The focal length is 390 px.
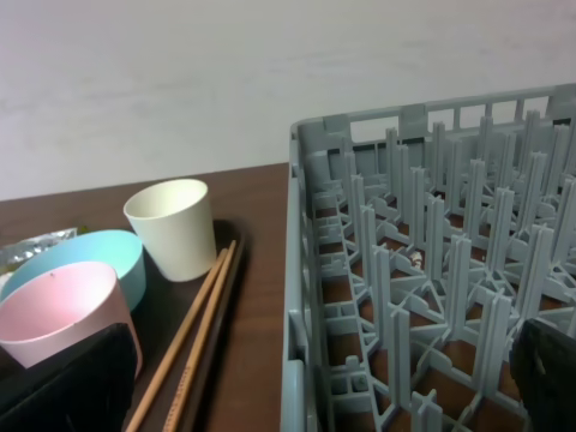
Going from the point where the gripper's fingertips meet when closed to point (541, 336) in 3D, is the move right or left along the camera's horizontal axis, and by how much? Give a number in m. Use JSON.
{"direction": "right", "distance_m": 0.048}

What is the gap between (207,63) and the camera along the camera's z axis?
1.784 feet

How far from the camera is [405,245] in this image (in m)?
0.392

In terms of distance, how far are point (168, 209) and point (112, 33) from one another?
294 millimetres

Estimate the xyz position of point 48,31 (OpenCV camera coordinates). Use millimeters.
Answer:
(-315, -244, 535)

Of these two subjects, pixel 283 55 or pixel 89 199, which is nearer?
pixel 283 55

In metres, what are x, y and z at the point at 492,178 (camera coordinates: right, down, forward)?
(0.241, -0.044, 0.438)

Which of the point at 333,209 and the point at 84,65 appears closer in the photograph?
the point at 333,209

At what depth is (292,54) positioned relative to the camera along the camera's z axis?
1.744 ft

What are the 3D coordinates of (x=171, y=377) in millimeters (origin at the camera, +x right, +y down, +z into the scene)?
(-86, 119, 294)

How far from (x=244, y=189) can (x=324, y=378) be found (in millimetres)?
357

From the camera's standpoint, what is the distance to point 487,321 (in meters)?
0.220

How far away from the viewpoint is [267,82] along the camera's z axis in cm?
55.2

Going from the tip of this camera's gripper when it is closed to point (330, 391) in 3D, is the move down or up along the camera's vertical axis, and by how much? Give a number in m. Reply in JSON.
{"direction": "down", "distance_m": 0.080}

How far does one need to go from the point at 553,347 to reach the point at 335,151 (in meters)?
0.426

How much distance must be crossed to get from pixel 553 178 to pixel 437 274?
0.199m

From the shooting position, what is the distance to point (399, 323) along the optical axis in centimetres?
21.3

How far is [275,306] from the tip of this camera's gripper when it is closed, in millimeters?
254

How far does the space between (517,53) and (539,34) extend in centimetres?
3.4

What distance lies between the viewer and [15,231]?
560 mm

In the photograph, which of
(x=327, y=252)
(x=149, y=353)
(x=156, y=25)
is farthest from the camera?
(x=156, y=25)

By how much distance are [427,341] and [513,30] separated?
455mm

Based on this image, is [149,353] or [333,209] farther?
[333,209]

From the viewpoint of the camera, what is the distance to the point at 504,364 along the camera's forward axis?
243mm

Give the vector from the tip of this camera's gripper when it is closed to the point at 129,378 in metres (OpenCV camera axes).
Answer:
(-0.045, 0.004, 0.001)

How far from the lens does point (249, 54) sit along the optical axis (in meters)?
0.535

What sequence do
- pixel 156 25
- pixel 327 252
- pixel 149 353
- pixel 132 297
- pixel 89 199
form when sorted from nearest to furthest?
pixel 149 353 < pixel 132 297 < pixel 327 252 < pixel 156 25 < pixel 89 199
